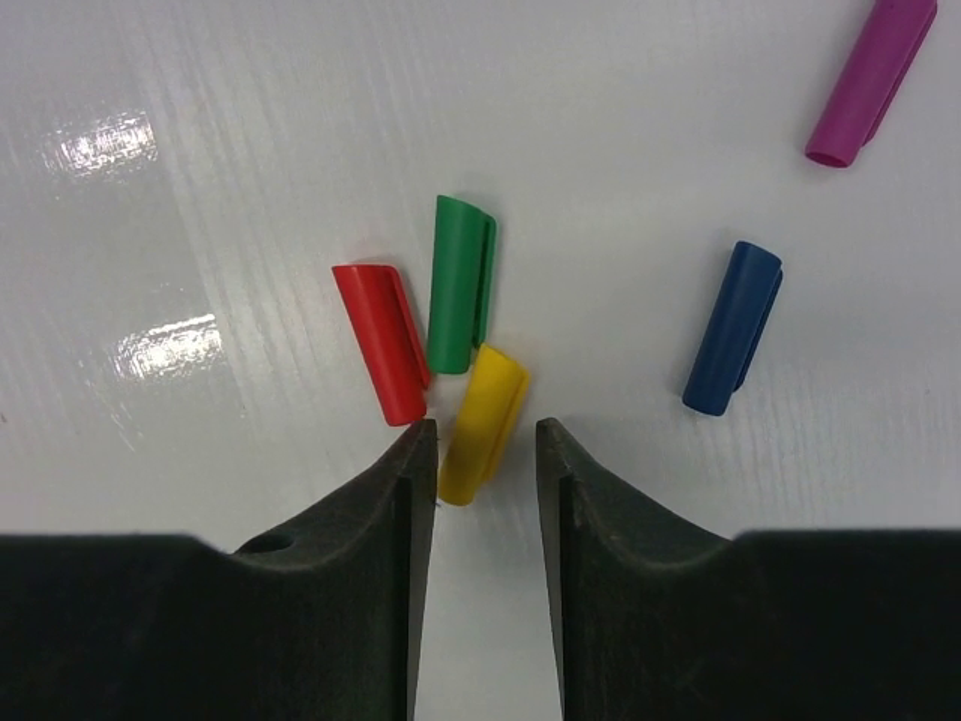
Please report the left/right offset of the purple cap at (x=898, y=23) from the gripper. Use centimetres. 8.9 centimetres to the right.
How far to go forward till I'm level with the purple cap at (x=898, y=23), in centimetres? About 5.5 centimetres.
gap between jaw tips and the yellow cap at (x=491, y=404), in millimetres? About 8 millimetres.
